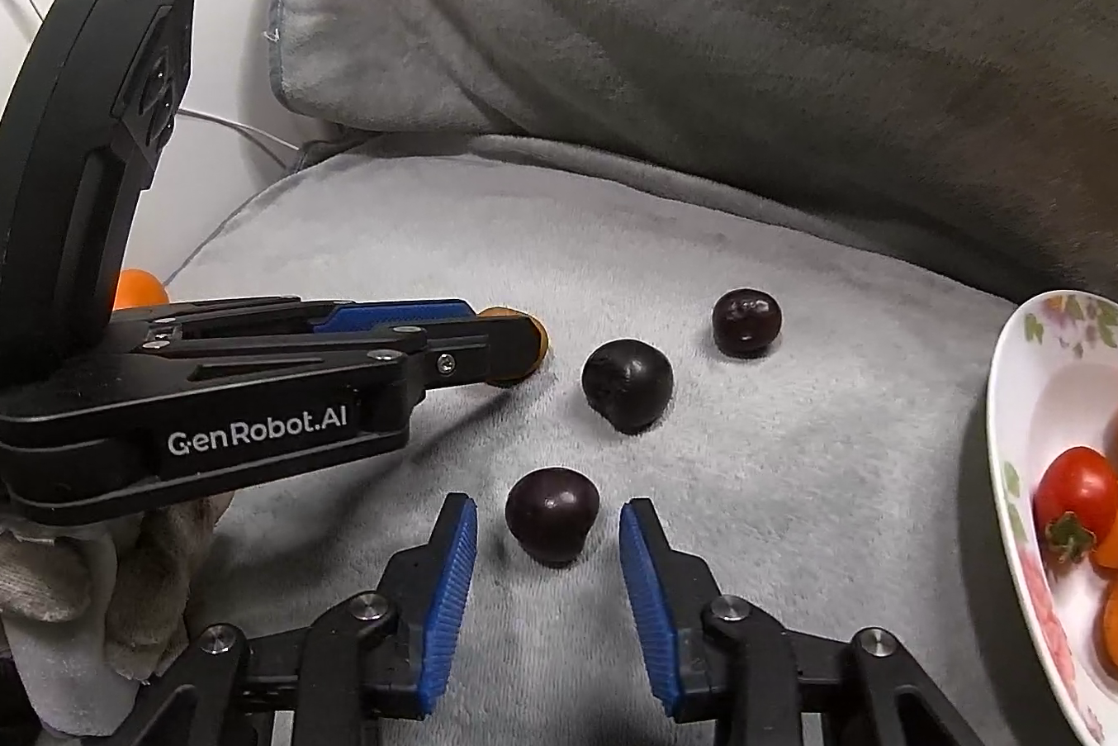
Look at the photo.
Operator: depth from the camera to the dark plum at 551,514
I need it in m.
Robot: 0.123 metres
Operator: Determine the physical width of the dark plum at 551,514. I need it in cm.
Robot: 2.3 centimetres
